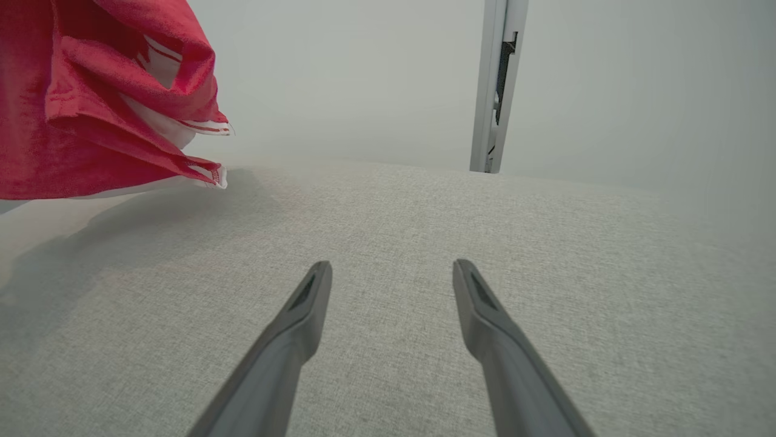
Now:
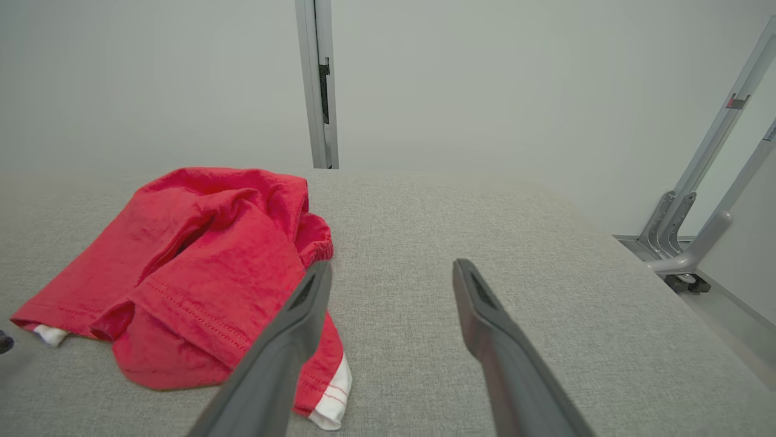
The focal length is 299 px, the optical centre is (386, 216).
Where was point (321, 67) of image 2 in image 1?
[505, 44]
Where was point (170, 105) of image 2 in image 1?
[331, 91]
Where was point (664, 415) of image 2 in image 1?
out of view
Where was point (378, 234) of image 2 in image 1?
[644, 317]
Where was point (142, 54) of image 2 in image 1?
[311, 37]
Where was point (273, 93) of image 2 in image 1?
[441, 77]
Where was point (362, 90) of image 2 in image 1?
[560, 71]
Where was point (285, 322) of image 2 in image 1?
on the gripper
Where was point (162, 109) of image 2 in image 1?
[324, 95]
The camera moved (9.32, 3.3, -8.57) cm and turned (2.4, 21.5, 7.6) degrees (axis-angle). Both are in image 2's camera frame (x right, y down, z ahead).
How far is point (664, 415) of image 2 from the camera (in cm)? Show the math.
Match in image 1: out of view, so can't triangulate
Estimated depth ≈ 17.3 cm
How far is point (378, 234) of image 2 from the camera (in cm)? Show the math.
Match in image 1: (644, 317)
Lens distortion: too large to triangulate
Estimated depth ≈ 29.7 cm
